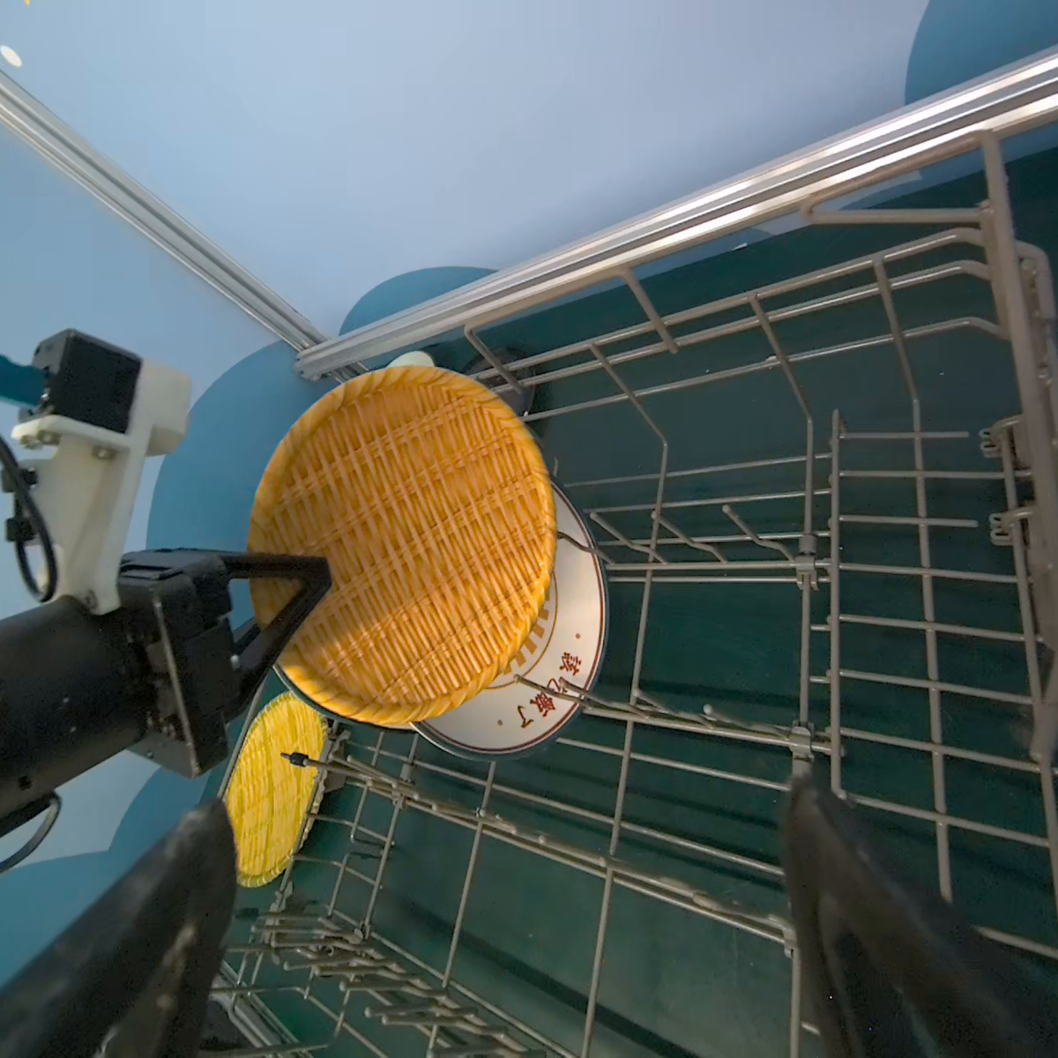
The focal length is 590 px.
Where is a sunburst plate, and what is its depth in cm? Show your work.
Location: (555, 698)
Edge pixels: (476, 757), (594, 552)
Apparent size = sqrt((594 - 476)^2 + (757 - 552)^2) = 237 px
True size: about 15.7 cm
Distance = focal length * true size / apparent size = 590 * 15.7 / 237 = 39.1 cm
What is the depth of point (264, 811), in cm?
63.2
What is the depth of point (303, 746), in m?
0.64
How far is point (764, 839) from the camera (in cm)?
34.8
